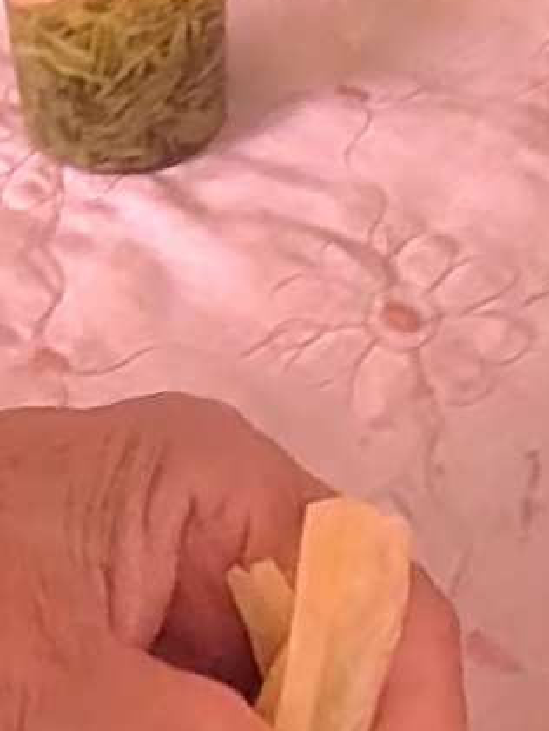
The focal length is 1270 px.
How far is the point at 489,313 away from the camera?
36.1 cm

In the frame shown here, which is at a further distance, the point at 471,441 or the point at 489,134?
the point at 489,134

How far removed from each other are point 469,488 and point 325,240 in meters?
0.09

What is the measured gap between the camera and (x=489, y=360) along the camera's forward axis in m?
0.35

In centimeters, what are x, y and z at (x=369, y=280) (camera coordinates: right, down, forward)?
(2.7, -2.5, 36.7)

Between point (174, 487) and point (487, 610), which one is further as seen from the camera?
point (487, 610)

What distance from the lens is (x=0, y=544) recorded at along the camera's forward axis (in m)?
0.17

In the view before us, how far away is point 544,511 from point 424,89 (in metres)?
0.17

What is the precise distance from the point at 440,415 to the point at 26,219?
139 mm

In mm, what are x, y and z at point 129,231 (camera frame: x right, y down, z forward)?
(-43, -40, 379)

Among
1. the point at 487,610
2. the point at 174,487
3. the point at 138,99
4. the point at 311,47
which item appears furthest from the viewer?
the point at 311,47

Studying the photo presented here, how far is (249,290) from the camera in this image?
362 millimetres

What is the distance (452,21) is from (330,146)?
0.278ft

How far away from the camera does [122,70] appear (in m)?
0.37

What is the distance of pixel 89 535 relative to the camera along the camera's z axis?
178mm

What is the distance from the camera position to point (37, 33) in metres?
0.38

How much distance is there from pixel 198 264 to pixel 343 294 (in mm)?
42

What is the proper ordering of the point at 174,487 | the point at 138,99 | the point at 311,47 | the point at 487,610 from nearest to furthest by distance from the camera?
the point at 174,487, the point at 487,610, the point at 138,99, the point at 311,47

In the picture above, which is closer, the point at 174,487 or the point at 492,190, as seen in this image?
the point at 174,487

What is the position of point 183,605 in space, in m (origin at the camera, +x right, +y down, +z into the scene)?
(-0.013, 0.033, 0.181)

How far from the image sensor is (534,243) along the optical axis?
0.38 metres

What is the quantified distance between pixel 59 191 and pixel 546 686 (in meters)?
0.20

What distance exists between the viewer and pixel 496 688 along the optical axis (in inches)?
11.72
